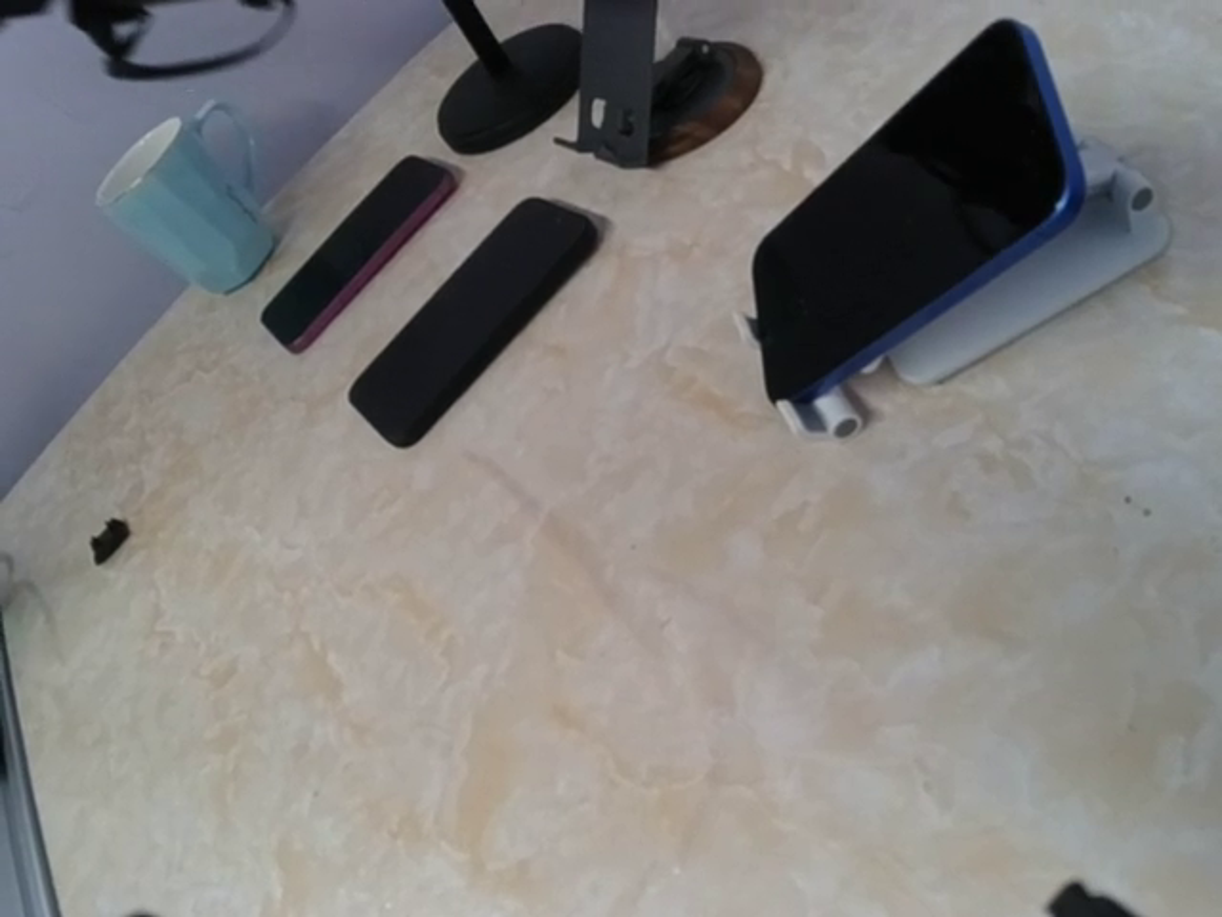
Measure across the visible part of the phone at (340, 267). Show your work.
Actual size: about 14.6 cm
Opposite edges: (275, 337), (437, 164)
Size in pixels = sqrt((437 - 275)^2 + (337 - 164)^2) = 237 px
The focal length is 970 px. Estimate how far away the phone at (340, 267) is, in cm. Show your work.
Depth = focal length * actual size / size in pixels = 970 * 14.6 / 237 = 59.8 cm
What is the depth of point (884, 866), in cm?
25.0
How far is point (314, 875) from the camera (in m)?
0.345
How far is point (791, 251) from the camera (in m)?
0.348
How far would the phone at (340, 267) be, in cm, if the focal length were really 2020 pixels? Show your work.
Depth = focal length * actual size / size in pixels = 2020 * 14.6 / 237 = 124.4 cm
